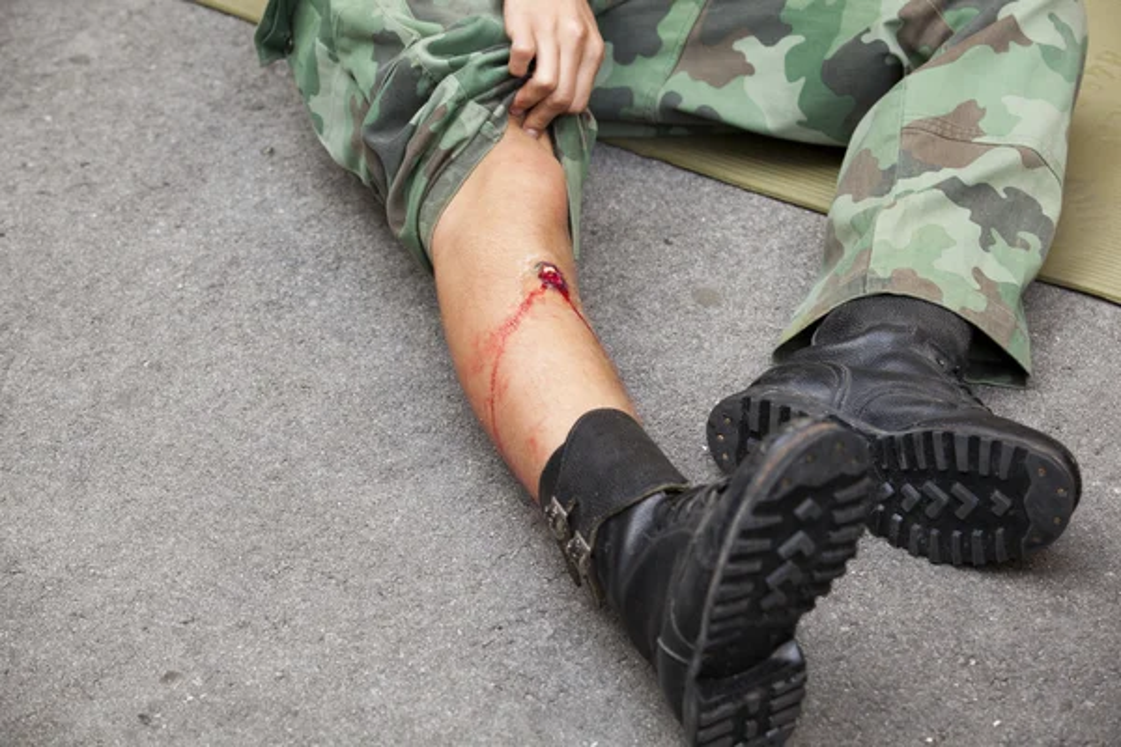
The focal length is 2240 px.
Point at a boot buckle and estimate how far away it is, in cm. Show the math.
Location: (574, 549)
Opposite edges: (550, 499), (600, 604)
Size in pixels = sqrt((600 - 550)**2 + (604 - 499)**2) = 116 px
Real size ~ 8.2 cm
Depth = focal length * real size / size in pixels = 2240 * 8.2 / 116 = 158.3 cm
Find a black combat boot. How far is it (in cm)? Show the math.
Location: (914, 434)
Opposite edges: (791, 355), (1064, 527)
Size in pixels = sqrt((1064 - 791)**2 + (527 - 355)**2) = 323 px
Real size ~ 23.7 cm
Depth = focal length * real size / size in pixels = 2240 * 23.7 / 323 = 164.4 cm
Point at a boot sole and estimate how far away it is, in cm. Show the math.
Location: (933, 484)
Opposite edges: (709, 421), (1067, 521)
Size in pixels = sqrt((1067 - 709)**2 + (521 - 421)**2) = 372 px
Real size ~ 27.0 cm
Depth = focal length * real size / size in pixels = 2240 * 27.0 / 372 = 162.6 cm
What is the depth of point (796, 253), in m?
1.997
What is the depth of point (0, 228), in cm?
206.5
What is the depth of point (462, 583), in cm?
168.2
